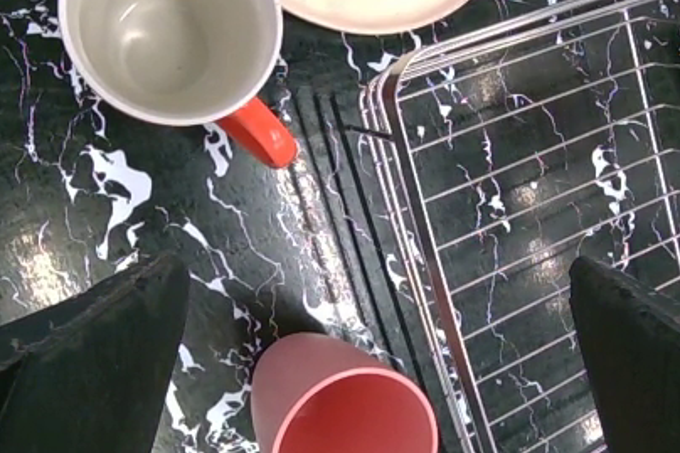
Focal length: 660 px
Is the orange mug sitting left or right of the fingertips?
A: right
B: left
B
Let me know the depth of the orange mug.
A: 946 mm
B: 474 mm
C: 670 mm
D: 335 mm
D
